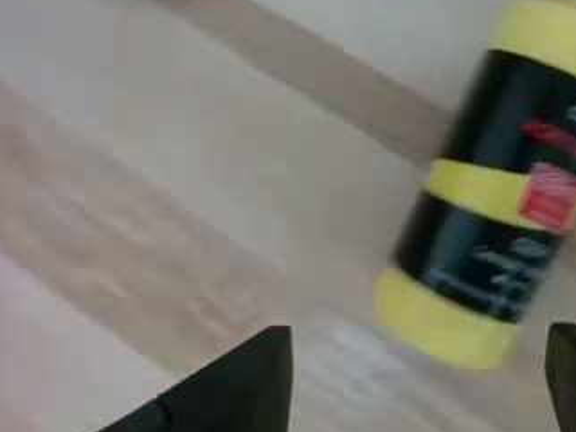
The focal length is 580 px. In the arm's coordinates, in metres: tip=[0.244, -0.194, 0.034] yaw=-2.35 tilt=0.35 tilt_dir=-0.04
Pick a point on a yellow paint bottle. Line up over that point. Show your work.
Yellow paint bottle: at (528, 202)
Where the gripper would land: (440, 335)
Offset right in the picture ≈ 0.017 m
Offset up in the picture ≈ 0.028 m
Picture right, in the arm's axes = (cos(yaw), sin(yaw)) = (cos(-2.35), sin(-2.35)) = (-0.703, -0.711)
Picture up, in the arm's axes = (-sin(yaw), cos(yaw)) = (0.711, -0.703)
Move = offset right × picture right + offset up × picture up = 0.017 × (-0.703, -0.711) + 0.028 × (0.711, -0.703) = (0.008, -0.032) m
Target = tip + move = (0.244, -0.194) + (0.008, -0.032) = (0.252, -0.226) m
Distance to move = √(0.008² + (-0.032)²) = 0.033 m
Already lined up (within 0.02 m)? 0.033 ≥ 0.02, so no
